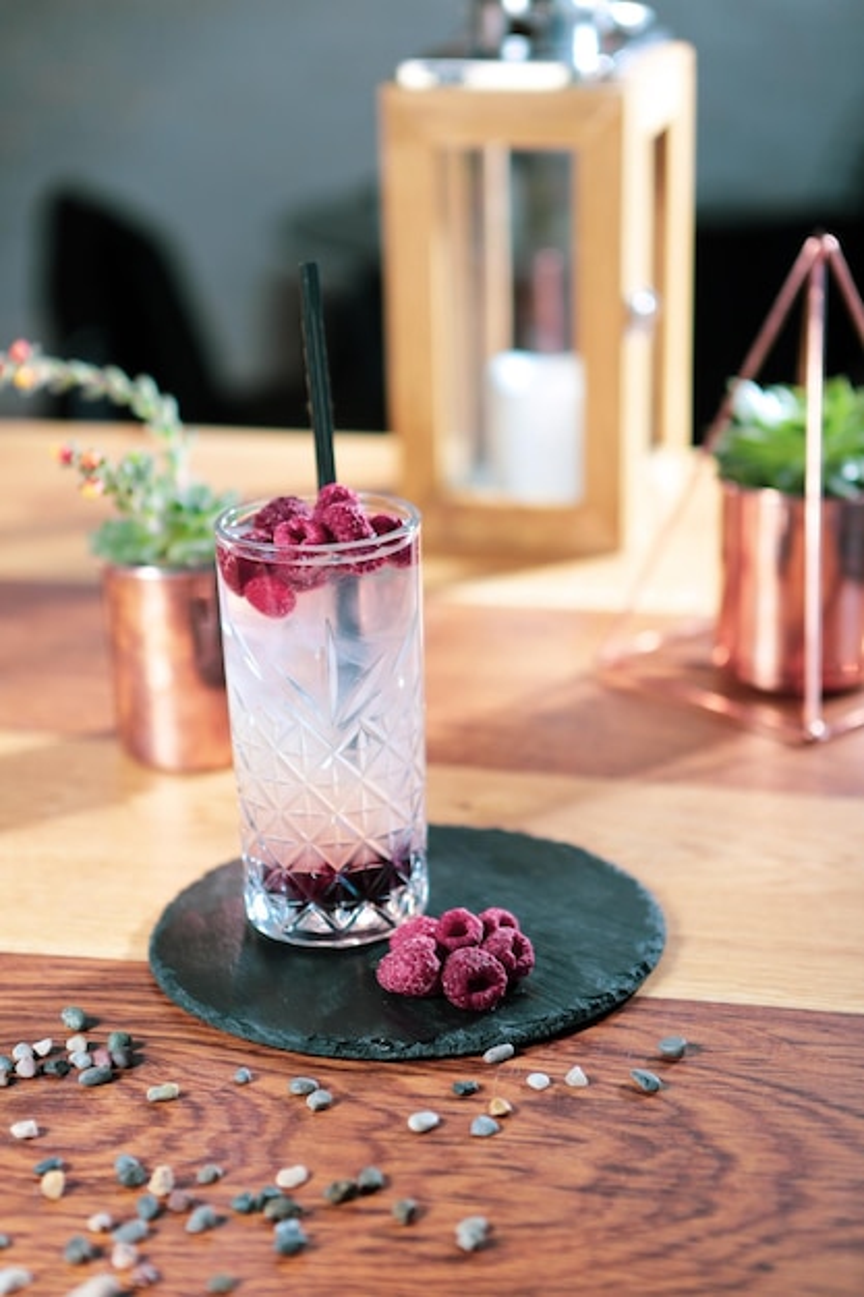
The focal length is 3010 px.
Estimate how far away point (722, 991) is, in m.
1.005
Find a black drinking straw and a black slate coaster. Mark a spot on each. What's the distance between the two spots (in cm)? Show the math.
Black drinking straw: at (318, 373), depth ≈ 102.0 cm
Black slate coaster: at (386, 1026), depth ≈ 98.2 cm
Offset in the image plane ≈ 21.8 cm
Depth offset = 102.0 - 98.2 = 3.8 cm
Total distance = √(offset in the image plane² + depth offset²) = √(21.8² + 3.8²) = 22.1 cm
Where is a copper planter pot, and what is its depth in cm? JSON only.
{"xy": [168, 666], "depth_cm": 117.0}
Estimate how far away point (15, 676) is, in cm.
128.7
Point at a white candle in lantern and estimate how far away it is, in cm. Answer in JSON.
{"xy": [537, 425], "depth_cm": 143.1}
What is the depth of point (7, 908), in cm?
107.1
